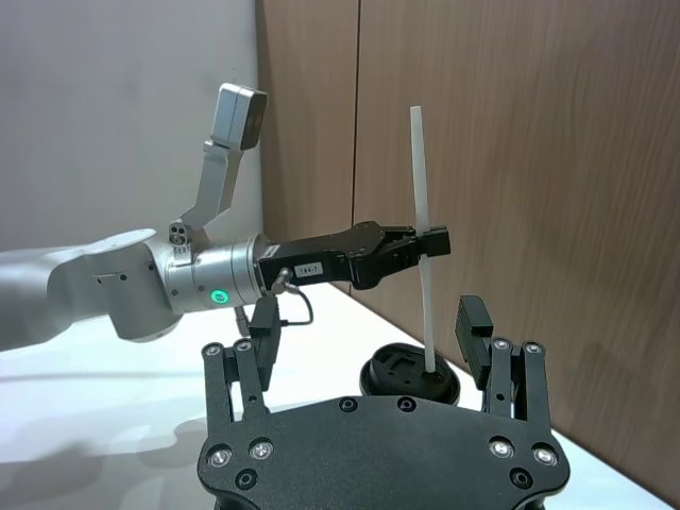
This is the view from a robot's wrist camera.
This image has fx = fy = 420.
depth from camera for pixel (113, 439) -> 42 centimeters
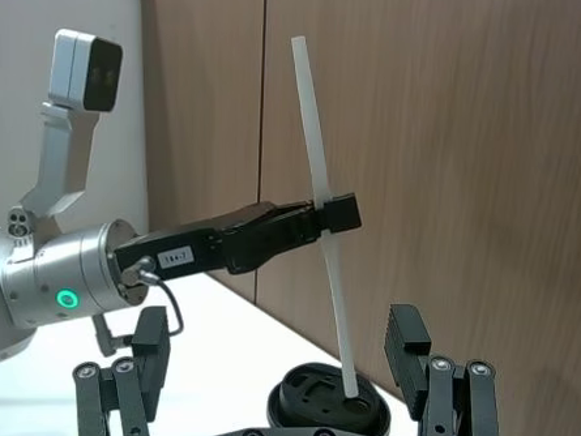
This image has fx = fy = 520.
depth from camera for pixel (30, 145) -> 85 centimeters
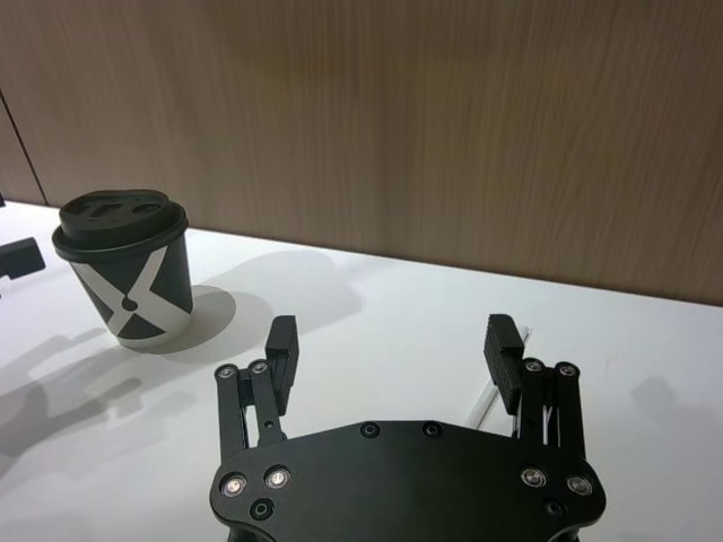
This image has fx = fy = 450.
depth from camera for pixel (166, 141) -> 48 centimeters
